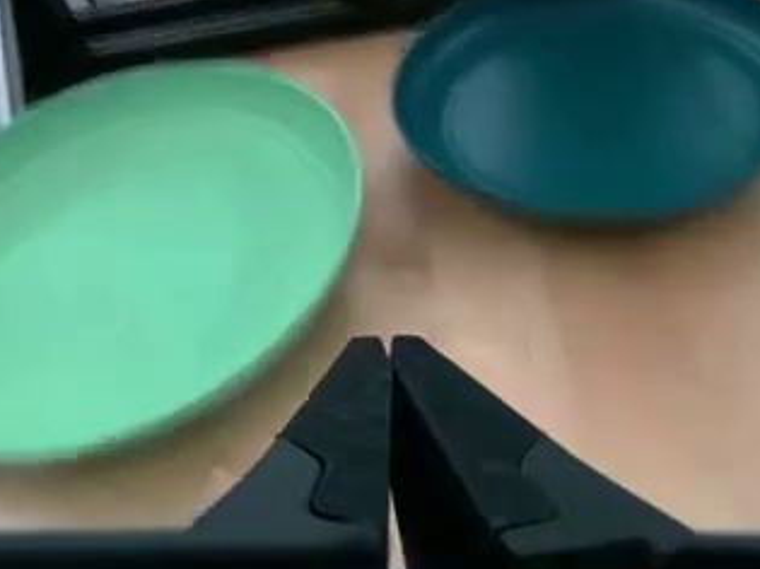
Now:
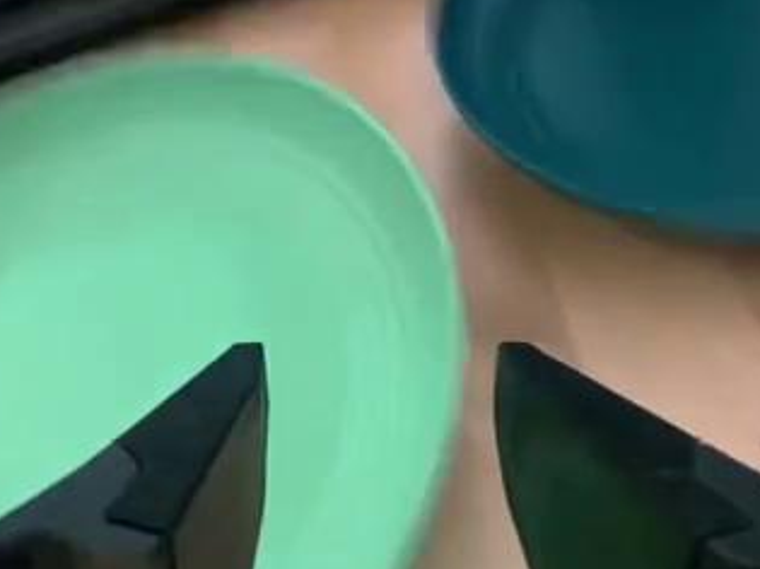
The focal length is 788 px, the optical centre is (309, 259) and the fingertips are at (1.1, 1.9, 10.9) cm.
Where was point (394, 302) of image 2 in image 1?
[329, 227]
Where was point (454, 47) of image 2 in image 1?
[404, 92]
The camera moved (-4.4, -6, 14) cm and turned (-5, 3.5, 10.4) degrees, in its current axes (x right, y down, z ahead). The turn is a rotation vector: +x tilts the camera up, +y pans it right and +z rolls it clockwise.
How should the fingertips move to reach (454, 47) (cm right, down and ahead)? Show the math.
In image 1: (404, 92)
Lens distortion: small
Corrected for the turn = (404, 92) rotated by (5, -3.5, -10.4) degrees = (319, 9)
Parallax in x = 319 - 454 = -135 px
Pixels from centre = 319 - 309 = 10 px
Depth = (focal length × move right - pixels from centre × move ahead) / parallax = (788 × (-4.4) - 10 × 14) / (-135) = (-3467.2 - 140) / (-135) = -3607.2 / (-135) = 26.7 cm
Right of the camera = (x - centre x) × depth / focal length = (454 - 309) × 26.7 / 788 = 4.9 cm
Down from the camera = (y - centre y) × depth / focal length = (47 - 259) × 26.7 / 788 = -7.2 cm
Offset = (right, down, depth) - fingertips = (4.9, -7.2, 26.7) - (1.1, 1.9, 10.9) = (3.8, -9.1, 15.8) cm
Between the fingers? no
